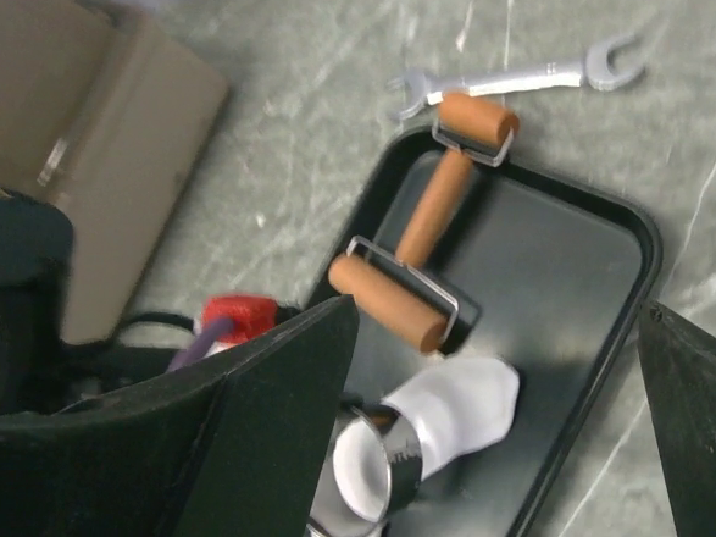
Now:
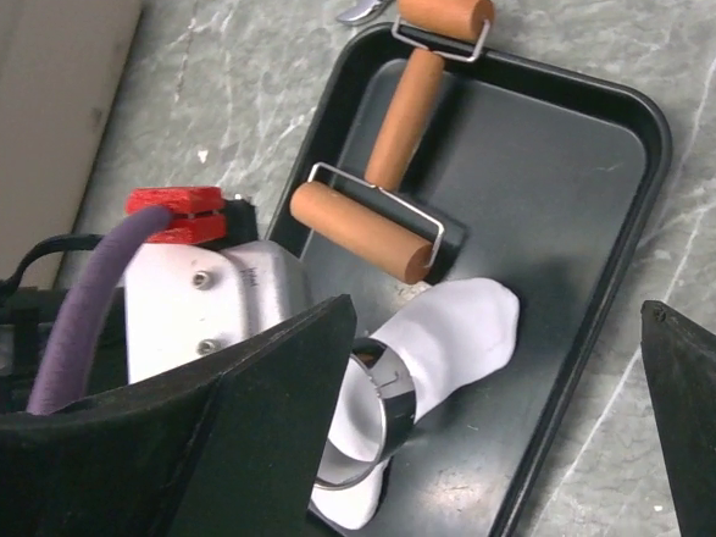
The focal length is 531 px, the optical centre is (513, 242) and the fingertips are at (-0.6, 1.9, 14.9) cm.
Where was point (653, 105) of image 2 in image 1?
[647, 217]
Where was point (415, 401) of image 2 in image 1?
[421, 465]
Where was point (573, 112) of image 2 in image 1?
[580, 215]
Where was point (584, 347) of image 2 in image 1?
[574, 426]
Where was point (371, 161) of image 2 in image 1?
[402, 240]
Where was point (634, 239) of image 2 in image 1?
[626, 331]
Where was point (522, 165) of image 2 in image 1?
[533, 256]
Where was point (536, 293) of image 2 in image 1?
[535, 374]
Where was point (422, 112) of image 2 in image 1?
[450, 203]
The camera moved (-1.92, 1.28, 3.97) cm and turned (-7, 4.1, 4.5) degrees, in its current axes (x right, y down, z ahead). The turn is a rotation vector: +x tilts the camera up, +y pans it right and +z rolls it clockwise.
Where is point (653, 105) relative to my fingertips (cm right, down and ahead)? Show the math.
Same point in image 1: (647, 217)
Lens distortion: small
Without the rotation = (647, 217) rotated by (7, -4.1, -4.5) degrees = (604, 143)
Disparity in x = 604 - 653 = -49 px
Pixels from centre = 604 - 513 = 91 px
Depth = (focal length × move right - pixels from centre × move ahead) / disparity = (531 × (-1.92) - 91 × 3.97) / (-49) = (-1019.52 - 361.27) / (-49) = -1380.79 / (-49) = 28.2 cm
Right of the camera = (x - centre x) × depth / focal length = (653 - 513) × 28.2 / 531 = 7.4 cm
Down from the camera = (y - centre y) × depth / focal length = (105 - 242) × 28.2 / 531 = -7.3 cm
From the fingertips = (right, down, depth) - fingertips = (7.4, -7.3, 28.2) - (-0.6, 1.9, 14.9) = (8.0, -9.2, 13.3) cm
Between the fingers? no
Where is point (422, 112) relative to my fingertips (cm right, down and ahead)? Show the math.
Same point in image 1: (450, 203)
Lens distortion: small
Without the rotation = (450, 203) rotated by (7, -4.1, -4.5) degrees = (404, 143)
Disparity in y = 143 - 112 = 31 px
Pixels from centre = 143 - 242 = -99 px
Depth = (focal length × move down - pixels from centre × move ahead) / disparity = (531 × 1.28 - (-99) × 3.97) / 31 = (679.68 - (-393.03)) / 31 = 1072.71 / 31 = 34.6 cm
Right of the camera = (x - centre x) × depth / focal length = (422 - 513) × 34.6 / 531 = -5.9 cm
Down from the camera = (y - centre y) × depth / focal length = (112 - 242) × 34.6 / 531 = -8.5 cm
From the fingertips = (right, down, depth) - fingertips = (-5.9, -8.5, 34.6) - (-0.6, 1.9, 14.9) = (-5.3, -10.4, 19.7) cm
Between the fingers? no
